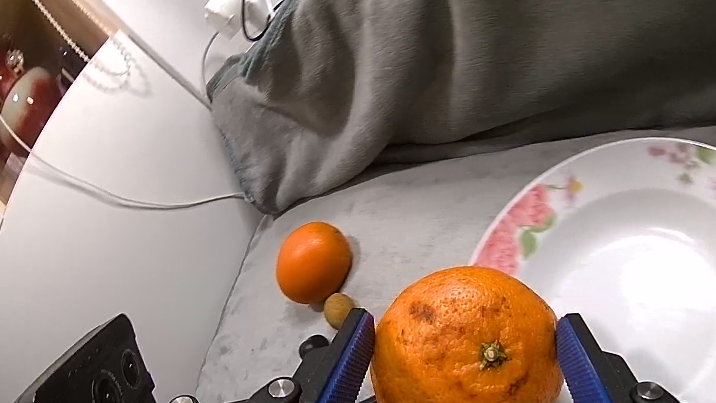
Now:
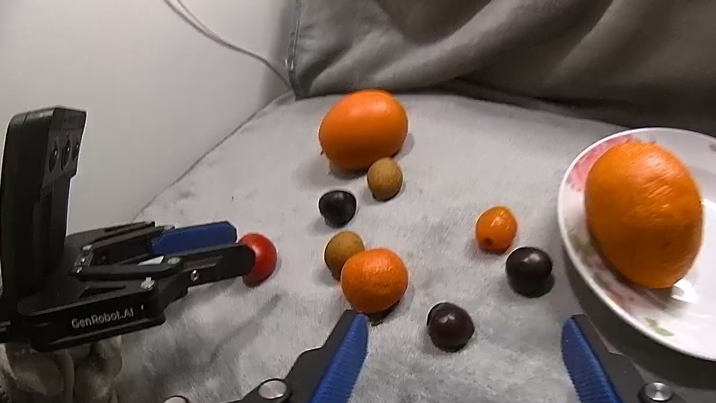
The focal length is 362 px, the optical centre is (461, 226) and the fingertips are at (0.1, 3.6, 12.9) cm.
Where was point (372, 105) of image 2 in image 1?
[310, 240]
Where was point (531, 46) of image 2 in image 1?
[414, 104]
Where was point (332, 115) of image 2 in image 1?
[281, 263]
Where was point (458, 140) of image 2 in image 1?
[394, 233]
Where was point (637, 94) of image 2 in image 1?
[548, 102]
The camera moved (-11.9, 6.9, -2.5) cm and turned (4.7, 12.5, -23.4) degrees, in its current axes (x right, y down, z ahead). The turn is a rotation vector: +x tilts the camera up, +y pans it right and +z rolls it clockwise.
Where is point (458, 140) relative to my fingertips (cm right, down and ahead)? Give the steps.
Match in image 1: (394, 233)
Lens distortion: small
With the camera's turn undone = (394, 233) rotated by (-4.7, -12.5, 23.4) degrees = (306, 218)
Disparity in x = 306 - 458 = -152 px
Pixels from centre = 306 - 461 = -155 px
Depth = (focal length · move right - pixels from centre · move ahead) / disparity = (362 · (-11.9) - (-155) · (-2.5)) / (-152) = (-4307.8 - 387.5) / (-152) = -4695.3 / (-152) = 30.9 cm
Right of the camera ≈ -0.3 cm
Down from the camera ≈ -7.5 cm
From the fingertips = (right, down, depth) - fingertips = (-0.3, -7.5, 30.9) - (0.1, 3.6, 12.9) = (-0.4, -11.1, 18.0) cm
If I closed now, would that point be between the fingertips? no
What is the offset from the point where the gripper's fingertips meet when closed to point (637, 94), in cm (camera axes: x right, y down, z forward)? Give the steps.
Match in image 1: (548, 102)
Lens distortion: too large to triangulate
Depth ≈ 26.9 cm
Right of the camera ≈ 15.1 cm
Down from the camera ≈ -11.3 cm
From the fingertips = (right, down, depth) - fingertips = (15.1, -11.3, 26.9) - (0.1, 3.6, 12.9) = (15.0, -14.9, 14.0) cm
If I closed now, would that point be between the fingertips? no
